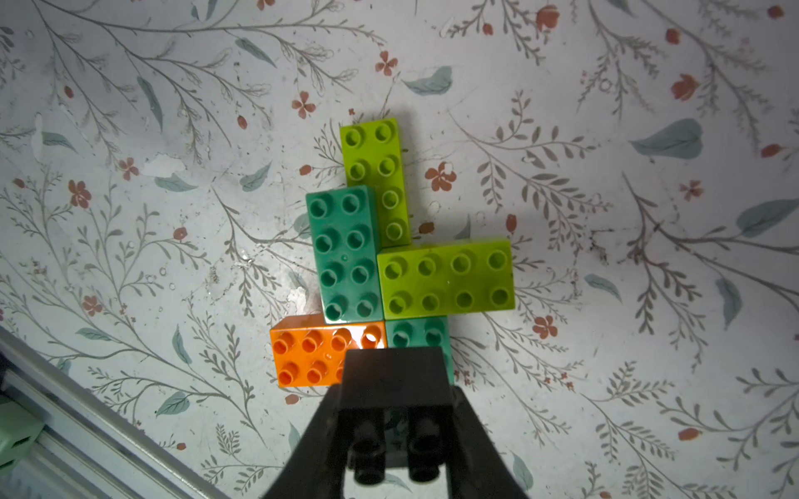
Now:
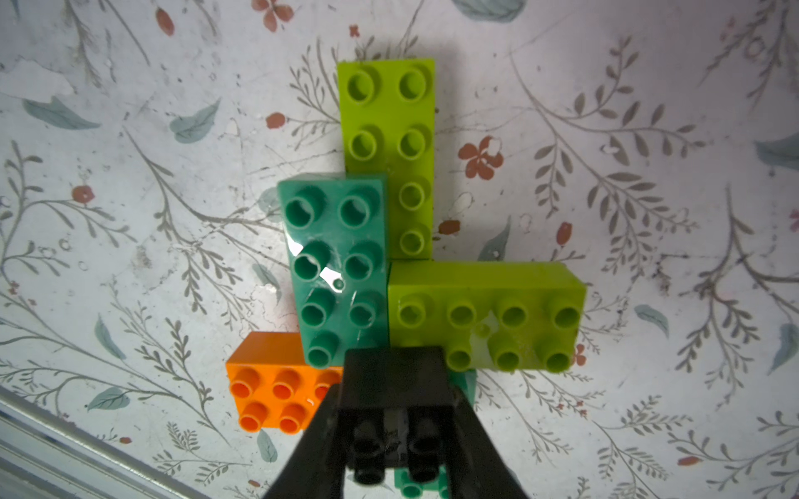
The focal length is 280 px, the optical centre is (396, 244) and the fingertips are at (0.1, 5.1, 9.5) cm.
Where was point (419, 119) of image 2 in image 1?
[390, 152]
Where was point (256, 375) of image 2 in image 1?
[291, 336]
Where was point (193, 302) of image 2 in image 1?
[245, 307]
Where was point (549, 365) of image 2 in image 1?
[495, 300]
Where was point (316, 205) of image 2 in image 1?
[327, 204]
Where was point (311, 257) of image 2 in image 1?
[326, 237]
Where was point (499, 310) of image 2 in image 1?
[450, 261]
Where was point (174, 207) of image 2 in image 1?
[238, 235]
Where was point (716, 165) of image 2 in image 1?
[609, 160]
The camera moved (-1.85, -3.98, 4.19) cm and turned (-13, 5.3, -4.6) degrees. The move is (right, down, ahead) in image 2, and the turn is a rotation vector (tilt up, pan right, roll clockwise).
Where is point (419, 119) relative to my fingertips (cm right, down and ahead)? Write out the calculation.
In image 1: (390, 152)
Lens distortion: small, but non-square pixels can throw off triangulation
Depth ≈ 9.1 cm
Right of the camera ≈ 0.8 cm
Down from the camera ≈ -3.8 cm
Offset = (right, down, depth) − fingertips = (0.8, -3.8, 9.1) − (0.1, 5.1, 9.5) = (0.7, -8.9, -0.4) cm
Between the fingers? no
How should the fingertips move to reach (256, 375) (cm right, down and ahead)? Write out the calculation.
In image 1: (291, 336)
Lens distortion: small
Without the rotation = (291, 336) rotated by (13, -5.3, 4.6) degrees = (261, 262)
Shift in y = 262 − 375 = -113 px
Pixels from centre = 262 − 244 = 18 px
Depth = (focal length × move down − pixels from centre × move ahead) / shift = (280 × (-3.98) − 18 × 4.19) / (-113) = (-1114.4 − 75.42) / (-113) = -1189.82 / (-113) = 10.5 cm
Right of the camera ≈ -5.2 cm
Down from the camera ≈ 4.6 cm
Offset = (right, down, depth) − fingertips = (-5.2, 4.6, 10.5) − (0.1, 5.1, 9.5) = (-5.3, -0.5, 1.0) cm
Between the fingers? no
